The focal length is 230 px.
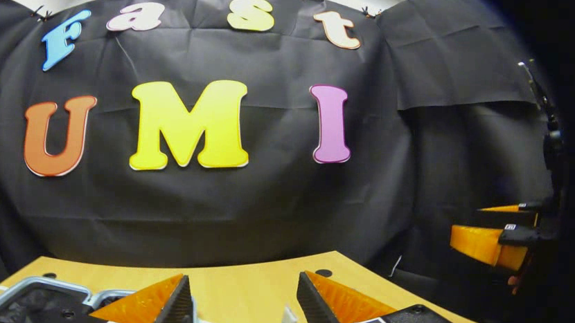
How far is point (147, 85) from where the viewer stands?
20.90 inches

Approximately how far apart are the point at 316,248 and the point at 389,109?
66.6cm

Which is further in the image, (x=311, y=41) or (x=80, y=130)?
(x=311, y=41)

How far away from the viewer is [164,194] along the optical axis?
539mm

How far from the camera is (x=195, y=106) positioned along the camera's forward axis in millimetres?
586

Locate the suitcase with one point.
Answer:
[32, 300]

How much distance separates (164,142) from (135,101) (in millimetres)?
178

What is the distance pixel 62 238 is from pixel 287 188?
77.9 centimetres

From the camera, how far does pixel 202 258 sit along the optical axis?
57.2cm

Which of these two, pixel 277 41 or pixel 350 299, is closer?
pixel 350 299

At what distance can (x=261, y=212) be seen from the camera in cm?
64.7

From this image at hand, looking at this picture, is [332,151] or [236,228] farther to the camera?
[332,151]

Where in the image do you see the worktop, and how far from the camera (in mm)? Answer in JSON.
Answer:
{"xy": [248, 290], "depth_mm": 465}

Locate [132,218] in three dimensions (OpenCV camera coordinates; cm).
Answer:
(-43.4, 17.9, 49.6)

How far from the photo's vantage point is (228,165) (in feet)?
2.019

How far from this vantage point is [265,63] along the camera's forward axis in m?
0.681

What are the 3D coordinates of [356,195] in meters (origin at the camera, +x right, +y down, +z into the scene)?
(0.256, 0.134, 0.779)

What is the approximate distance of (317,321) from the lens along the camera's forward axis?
0.081m

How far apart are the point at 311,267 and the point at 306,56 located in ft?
2.694
